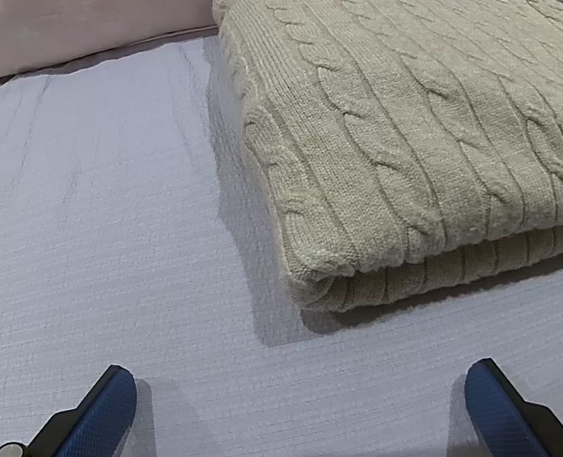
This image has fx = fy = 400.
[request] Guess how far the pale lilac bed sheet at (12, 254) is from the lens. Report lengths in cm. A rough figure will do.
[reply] 13cm
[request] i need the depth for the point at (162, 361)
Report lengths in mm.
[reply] 109mm
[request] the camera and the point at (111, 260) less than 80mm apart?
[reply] No
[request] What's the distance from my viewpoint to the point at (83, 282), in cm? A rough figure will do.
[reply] 12cm
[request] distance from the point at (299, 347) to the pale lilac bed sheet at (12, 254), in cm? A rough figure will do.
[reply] 12cm
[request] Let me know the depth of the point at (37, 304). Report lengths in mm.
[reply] 117mm
